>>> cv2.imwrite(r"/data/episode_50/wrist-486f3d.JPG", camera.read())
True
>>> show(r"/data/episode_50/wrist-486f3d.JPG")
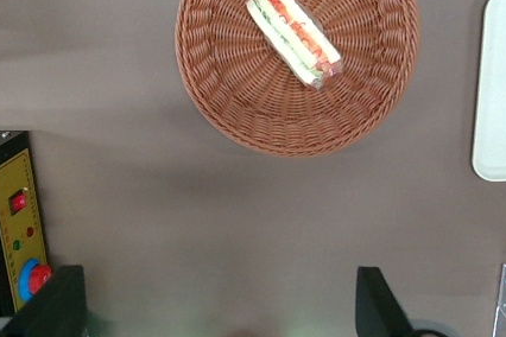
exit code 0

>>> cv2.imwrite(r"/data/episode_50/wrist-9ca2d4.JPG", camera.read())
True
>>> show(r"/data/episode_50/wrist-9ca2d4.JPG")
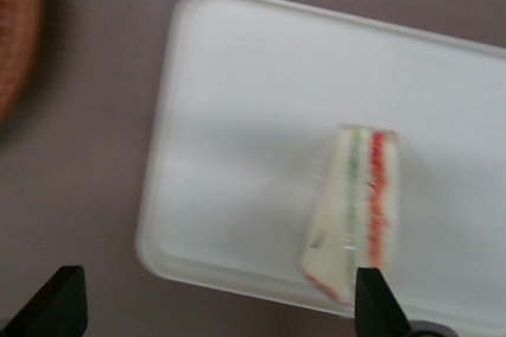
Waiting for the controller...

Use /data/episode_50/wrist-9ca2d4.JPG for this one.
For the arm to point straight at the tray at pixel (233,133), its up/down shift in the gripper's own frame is 0.2 inches up.
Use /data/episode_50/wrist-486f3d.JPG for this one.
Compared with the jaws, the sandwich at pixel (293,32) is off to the right.
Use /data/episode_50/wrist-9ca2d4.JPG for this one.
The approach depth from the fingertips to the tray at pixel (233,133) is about 9.6 inches.
